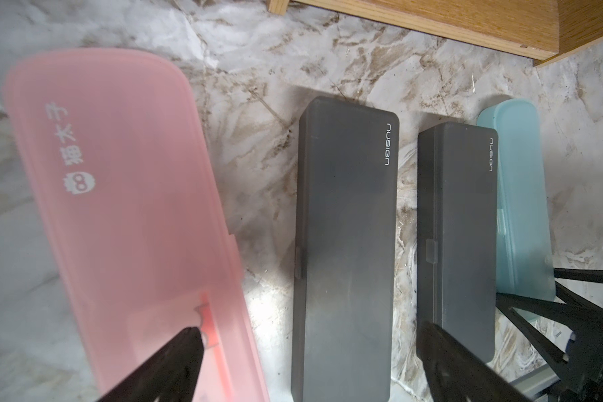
Which direction along the image's vertical axis must the gripper shift to point at the black case at (349, 134)? Up.
Which direction along the image's vertical axis must the gripper shift to point at the pink case at (101, 108)? Up.
Is the black case at (349, 134) leftward or rightward of the gripper? Right.
how far left or right do the fingers have to go to be in line with the pink case at (101, 108) Left 9.7 centimeters.
